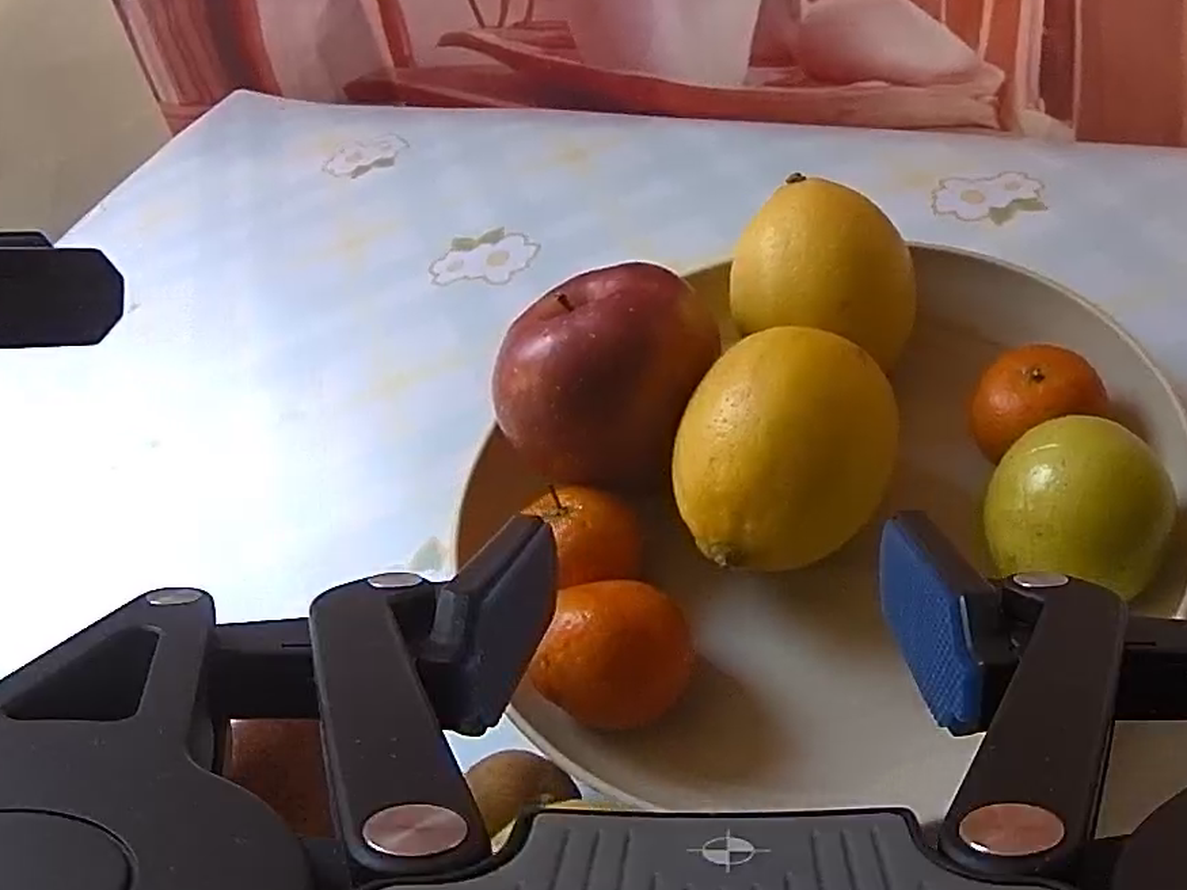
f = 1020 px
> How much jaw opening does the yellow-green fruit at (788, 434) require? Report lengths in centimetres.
Around 5.2 cm across.
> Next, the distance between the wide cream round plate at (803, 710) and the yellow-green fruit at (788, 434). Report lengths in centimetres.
Roughly 6.6 cm.
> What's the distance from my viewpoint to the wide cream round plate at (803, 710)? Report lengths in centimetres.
It's about 22.3 cm away.
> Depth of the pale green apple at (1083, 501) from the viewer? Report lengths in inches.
Depth: 7.9 in.
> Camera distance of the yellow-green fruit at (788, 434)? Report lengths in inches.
Depth: 8.7 in.
